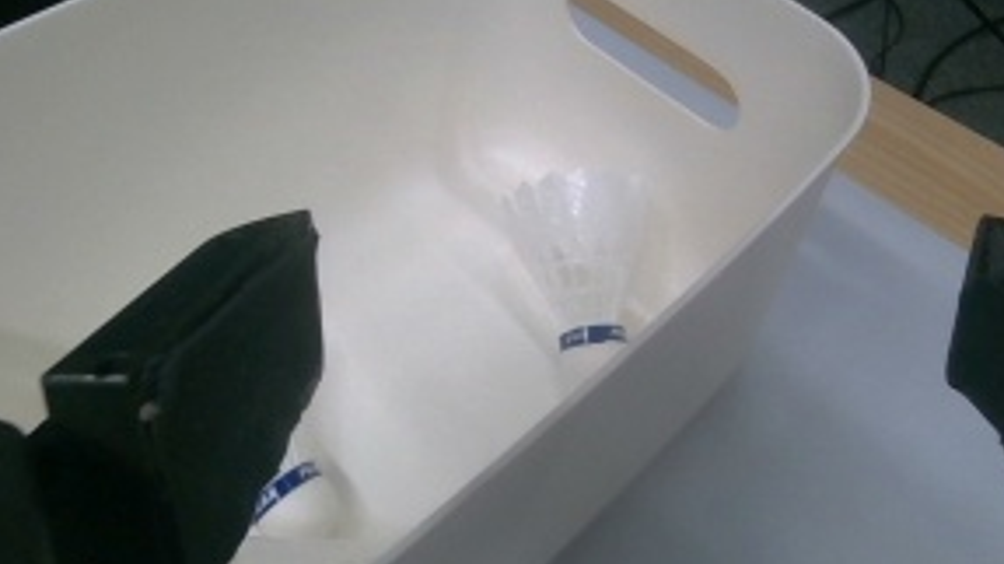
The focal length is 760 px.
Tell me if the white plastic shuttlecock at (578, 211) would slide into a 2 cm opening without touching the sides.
no
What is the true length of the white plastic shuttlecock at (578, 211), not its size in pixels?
7.5 cm
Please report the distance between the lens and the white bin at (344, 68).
30.2 cm
